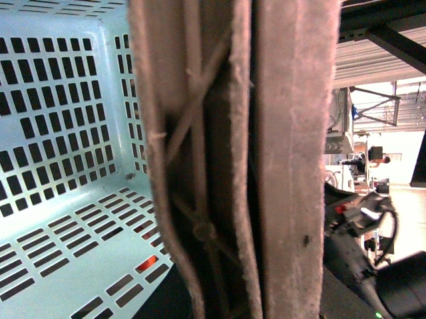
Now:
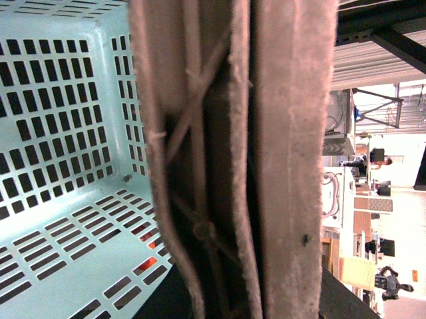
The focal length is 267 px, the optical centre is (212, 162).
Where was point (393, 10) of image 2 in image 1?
[389, 9]
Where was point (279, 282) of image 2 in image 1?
on the gripper
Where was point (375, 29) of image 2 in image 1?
[371, 27]
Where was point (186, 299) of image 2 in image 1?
on the gripper
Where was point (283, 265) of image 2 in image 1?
on the gripper
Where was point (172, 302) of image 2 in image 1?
on the gripper
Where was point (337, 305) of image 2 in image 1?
on the gripper
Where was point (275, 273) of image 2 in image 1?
on the gripper
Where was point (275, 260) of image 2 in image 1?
on the gripper
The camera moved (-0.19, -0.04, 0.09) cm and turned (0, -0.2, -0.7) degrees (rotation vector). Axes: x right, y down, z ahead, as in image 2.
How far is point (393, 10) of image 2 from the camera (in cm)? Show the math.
Same point in image 1: (389, 9)
Lens distortion: small
Corrected for the turn = (389, 9) rotated by (0, 0.2, 0.7) degrees = (392, 11)
Parallax in x = 392 - 393 = -1 px, too small to triangulate
Depth: about 58.5 cm
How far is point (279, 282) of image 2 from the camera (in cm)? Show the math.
Same point in image 1: it moves with the camera, so can't triangulate
Depth: about 5.4 cm
